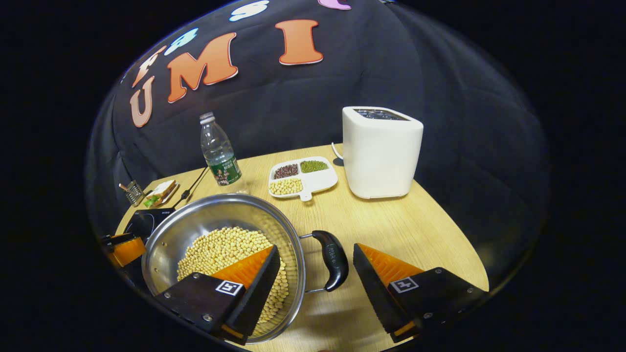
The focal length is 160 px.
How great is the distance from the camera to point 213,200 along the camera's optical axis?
8.42 inches

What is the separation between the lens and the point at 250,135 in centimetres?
53.2

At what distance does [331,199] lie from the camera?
0.283m

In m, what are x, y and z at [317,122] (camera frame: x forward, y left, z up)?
(0.541, -0.016, 0.241)

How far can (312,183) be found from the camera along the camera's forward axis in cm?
30.9

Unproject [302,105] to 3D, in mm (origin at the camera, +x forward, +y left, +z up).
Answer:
(497, 35, 300)

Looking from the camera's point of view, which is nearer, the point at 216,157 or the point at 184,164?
the point at 216,157

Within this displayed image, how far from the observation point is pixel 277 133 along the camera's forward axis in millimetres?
544

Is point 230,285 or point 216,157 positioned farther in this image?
point 216,157

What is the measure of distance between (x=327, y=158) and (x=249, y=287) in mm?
391

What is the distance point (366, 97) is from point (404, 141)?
0.435 meters

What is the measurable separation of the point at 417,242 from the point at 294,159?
383 millimetres

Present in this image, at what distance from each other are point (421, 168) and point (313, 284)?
638 mm

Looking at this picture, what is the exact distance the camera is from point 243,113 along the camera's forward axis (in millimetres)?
476

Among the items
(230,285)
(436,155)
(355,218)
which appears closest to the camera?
(230,285)

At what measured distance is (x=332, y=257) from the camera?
126 mm

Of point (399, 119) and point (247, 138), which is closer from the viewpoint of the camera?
point (399, 119)

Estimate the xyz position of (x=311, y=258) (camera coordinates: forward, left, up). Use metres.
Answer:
(0.187, 0.002, -0.120)

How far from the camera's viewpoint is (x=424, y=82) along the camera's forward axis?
0.364 m

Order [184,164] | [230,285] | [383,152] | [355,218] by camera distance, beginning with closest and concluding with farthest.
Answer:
[230,285] → [383,152] → [355,218] → [184,164]

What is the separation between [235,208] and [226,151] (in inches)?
4.72

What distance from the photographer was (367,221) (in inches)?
8.95

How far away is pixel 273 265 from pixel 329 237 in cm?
6.4
